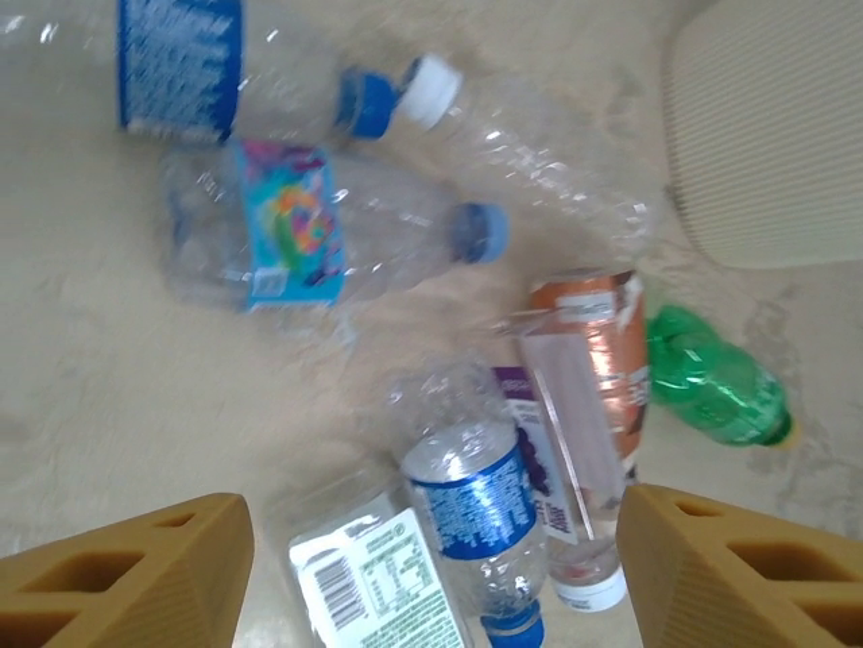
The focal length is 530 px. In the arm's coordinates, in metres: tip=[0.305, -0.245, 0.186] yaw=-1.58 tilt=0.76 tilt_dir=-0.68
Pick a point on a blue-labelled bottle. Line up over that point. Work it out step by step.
Blue-labelled bottle: at (472, 520)
Going straight down, the gripper lands at: (242, 431)
Error right in the picture: about 0.088 m
Error up in the picture: about -0.037 m
Picture right, in the arm's axes = (cos(yaw), sin(yaw)) = (cos(-1.58), sin(-1.58)) = (-0.009, -1.000)
Picture up, in the arm's axes = (-sin(yaw), cos(yaw)) = (1.000, -0.009)
Move = error right * picture right + error up * picture up = 0.088 * (-0.009, -1.000) + (-0.037) * (1.000, -0.009) = (-0.038, -0.088) m
Goal = tip + move = (0.305, -0.245) + (-0.038, -0.088) = (0.267, -0.333) m
Distance to move = sqrt((-0.038)^2 + (-0.088)^2) = 0.096 m
Lined up to begin with (within 0.02 m)? 0.096 >= 0.02, so no
